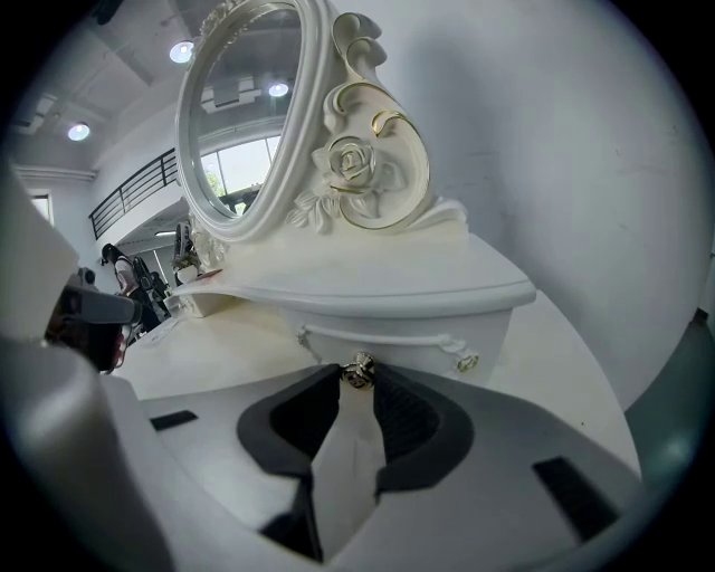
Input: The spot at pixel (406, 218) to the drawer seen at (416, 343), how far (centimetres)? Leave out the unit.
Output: 13.5
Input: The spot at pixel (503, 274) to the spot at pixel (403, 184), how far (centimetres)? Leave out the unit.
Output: 14.0
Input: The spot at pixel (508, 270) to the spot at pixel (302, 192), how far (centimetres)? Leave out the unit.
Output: 24.8
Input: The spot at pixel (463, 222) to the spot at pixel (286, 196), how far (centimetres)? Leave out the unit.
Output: 23.3
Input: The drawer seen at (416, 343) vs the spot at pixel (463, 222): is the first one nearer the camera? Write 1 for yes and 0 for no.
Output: 1
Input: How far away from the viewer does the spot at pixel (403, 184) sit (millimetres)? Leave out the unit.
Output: 167
